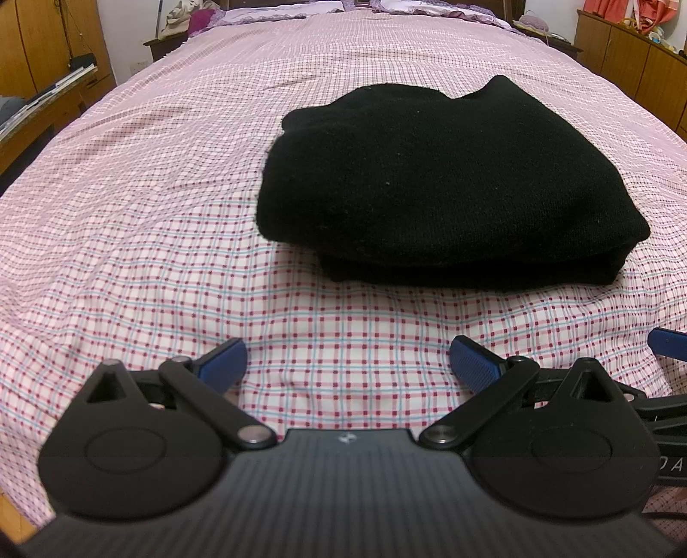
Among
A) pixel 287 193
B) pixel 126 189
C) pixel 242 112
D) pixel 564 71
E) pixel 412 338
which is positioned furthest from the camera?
pixel 564 71

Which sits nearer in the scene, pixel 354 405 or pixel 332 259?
pixel 354 405

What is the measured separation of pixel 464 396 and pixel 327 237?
0.093 m

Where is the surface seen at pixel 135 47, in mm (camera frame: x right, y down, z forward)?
(-1616, -1674, 1578)

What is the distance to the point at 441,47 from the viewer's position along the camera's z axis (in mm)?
597

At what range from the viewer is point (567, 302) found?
5.67 inches

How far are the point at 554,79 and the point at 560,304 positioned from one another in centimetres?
68.1

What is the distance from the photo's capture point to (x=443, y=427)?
2.48 inches

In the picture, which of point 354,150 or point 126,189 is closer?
point 354,150

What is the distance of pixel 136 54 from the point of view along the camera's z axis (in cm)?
162.4

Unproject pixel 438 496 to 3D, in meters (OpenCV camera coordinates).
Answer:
(0.015, 0.039, 0.044)

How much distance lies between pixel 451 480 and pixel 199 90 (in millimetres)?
522

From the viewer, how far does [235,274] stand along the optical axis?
166 mm

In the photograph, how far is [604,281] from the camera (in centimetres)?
14.8

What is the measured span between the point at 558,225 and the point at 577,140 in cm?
7.6

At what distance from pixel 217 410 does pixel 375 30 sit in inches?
39.86

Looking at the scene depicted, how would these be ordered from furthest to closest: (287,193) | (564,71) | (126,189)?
1. (564,71)
2. (126,189)
3. (287,193)

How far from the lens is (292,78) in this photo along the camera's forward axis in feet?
1.292

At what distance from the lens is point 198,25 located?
1.262 metres

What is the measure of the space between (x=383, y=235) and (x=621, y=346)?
14.2 cm

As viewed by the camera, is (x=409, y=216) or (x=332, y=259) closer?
(x=409, y=216)

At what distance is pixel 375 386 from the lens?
13.4 centimetres

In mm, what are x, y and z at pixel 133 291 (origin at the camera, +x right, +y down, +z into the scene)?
(-127, 13, 159)
